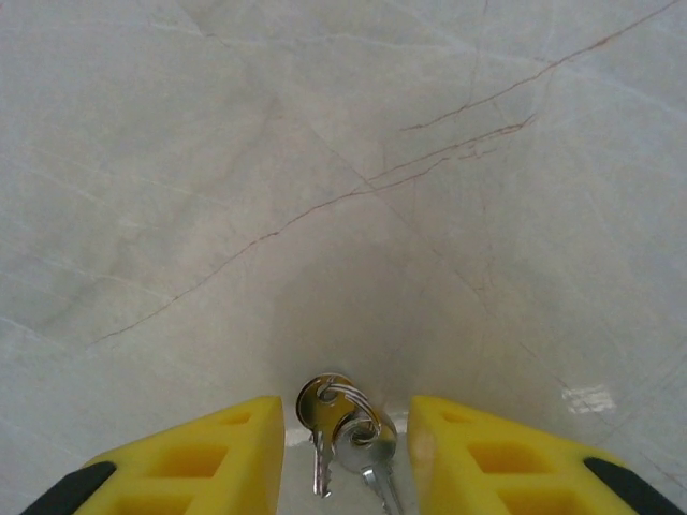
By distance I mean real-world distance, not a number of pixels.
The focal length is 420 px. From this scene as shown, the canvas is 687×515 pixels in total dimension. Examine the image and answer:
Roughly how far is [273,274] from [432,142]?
0.04 m

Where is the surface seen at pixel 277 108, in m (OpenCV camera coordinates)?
(-0.012, -0.030, 0.083)

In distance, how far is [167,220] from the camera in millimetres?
95

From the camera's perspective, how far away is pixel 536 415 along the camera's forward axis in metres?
0.09

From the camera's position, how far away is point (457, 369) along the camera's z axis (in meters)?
0.09

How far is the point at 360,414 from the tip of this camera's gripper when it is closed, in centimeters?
0.4

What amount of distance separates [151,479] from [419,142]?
0.07 meters

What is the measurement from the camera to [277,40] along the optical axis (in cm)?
8.0

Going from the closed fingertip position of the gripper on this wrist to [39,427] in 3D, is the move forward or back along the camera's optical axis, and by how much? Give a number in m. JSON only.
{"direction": "forward", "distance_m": 0.030}

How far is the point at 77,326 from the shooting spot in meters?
0.11

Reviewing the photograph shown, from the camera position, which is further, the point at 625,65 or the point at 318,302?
the point at 318,302

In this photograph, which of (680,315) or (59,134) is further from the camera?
(59,134)

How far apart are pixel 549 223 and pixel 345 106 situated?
0.144 feet

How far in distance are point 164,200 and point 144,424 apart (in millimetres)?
62

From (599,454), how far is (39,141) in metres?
0.13

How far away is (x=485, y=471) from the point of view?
7.2 centimetres

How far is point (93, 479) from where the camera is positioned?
6.0 cm

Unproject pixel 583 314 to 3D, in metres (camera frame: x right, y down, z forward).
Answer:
(0.047, 0.011, 0.080)

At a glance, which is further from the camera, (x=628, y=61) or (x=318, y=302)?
(x=318, y=302)

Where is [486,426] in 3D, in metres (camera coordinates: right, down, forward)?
(0.026, 0.029, 0.074)

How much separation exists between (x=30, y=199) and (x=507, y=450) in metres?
0.12

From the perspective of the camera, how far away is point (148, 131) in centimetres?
9.1

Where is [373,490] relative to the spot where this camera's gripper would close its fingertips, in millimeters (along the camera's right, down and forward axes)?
(7, 21, 8)

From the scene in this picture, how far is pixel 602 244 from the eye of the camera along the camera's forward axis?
76mm

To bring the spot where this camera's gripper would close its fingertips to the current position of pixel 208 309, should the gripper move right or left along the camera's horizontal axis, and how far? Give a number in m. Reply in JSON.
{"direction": "left", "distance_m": 0.032}
